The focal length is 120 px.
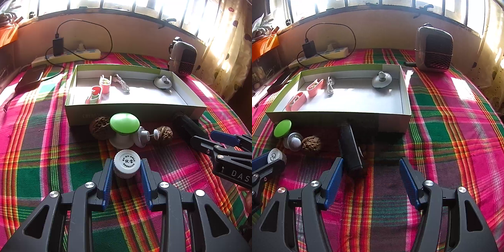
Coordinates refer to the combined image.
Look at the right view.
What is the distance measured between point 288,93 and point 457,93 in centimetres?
38.9

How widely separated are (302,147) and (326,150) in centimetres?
3.3

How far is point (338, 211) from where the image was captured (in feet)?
0.316

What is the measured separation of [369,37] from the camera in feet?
1.360

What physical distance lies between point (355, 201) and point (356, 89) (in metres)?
0.193

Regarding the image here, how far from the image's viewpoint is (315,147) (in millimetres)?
124

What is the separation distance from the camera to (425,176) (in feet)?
0.400

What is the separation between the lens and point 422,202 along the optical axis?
6.1cm

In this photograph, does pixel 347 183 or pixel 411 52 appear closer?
pixel 347 183

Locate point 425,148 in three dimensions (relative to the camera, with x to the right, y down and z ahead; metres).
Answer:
(0.062, 0.029, 0.145)

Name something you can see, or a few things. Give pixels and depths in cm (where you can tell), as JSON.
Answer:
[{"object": "open cardboard box", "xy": [390, 120], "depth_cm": 14.1}, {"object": "small heater", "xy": [434, 50], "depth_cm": 23.8}, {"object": "grey-white knob", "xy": [381, 80], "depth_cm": 21.2}, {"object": "white cord", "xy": [330, 87]}]

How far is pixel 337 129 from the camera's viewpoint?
6.37 inches

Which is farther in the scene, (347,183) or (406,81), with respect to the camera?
(406,81)

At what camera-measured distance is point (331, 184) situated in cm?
7.6

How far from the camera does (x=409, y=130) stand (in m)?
0.164

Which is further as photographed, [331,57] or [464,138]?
[331,57]

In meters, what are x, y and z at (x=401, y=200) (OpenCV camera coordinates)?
(0.026, 0.078, 0.106)

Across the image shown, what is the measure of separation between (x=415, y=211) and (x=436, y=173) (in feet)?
0.171
